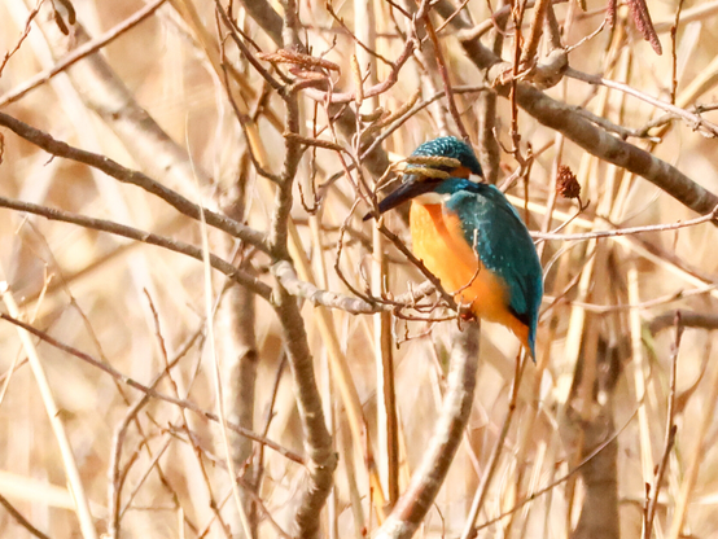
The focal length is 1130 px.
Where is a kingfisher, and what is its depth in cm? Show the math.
Location: (472, 237)
Edges: (417, 149), (534, 359)
Span in the image = √((534 - 417)² + (359 - 149)²) = 240 px
Real span ≈ 11.5 cm
Depth = focal length · real span / span in the image = 1130 · 11.5 / 240 = 54.1 cm
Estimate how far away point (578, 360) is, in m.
0.628
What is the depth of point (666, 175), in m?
0.540
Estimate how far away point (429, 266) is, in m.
0.558
